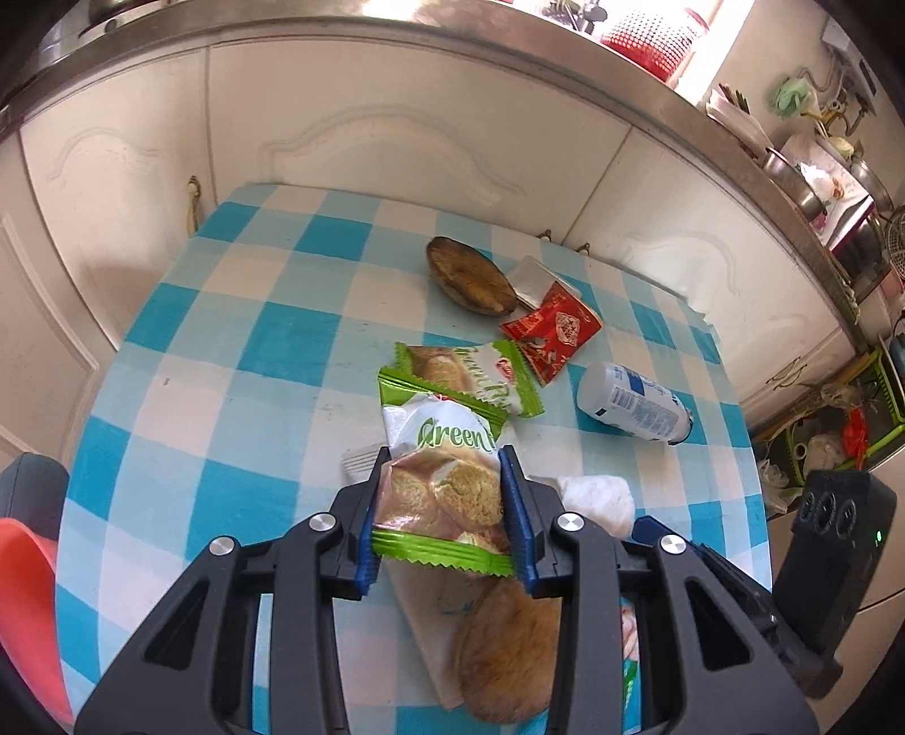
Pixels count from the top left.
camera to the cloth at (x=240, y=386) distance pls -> 17.4 cm
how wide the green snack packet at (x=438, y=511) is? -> 3.6 cm
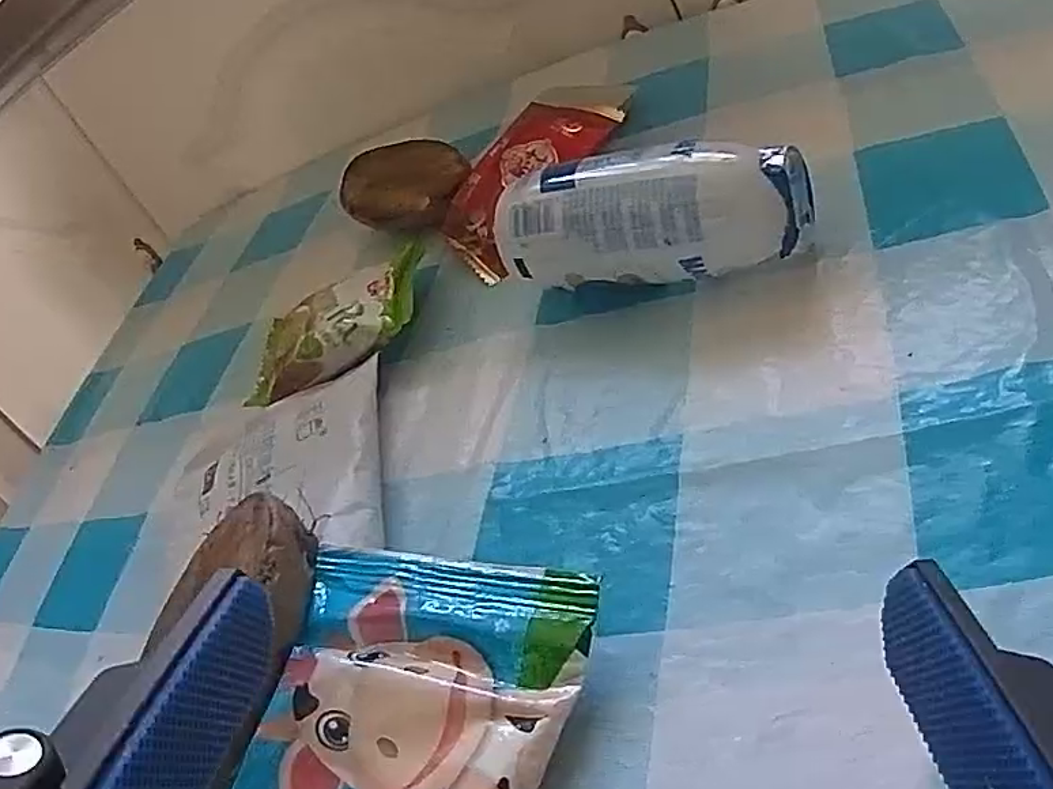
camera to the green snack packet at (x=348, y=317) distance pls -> 29.1 cm
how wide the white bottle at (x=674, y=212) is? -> 3.9 cm
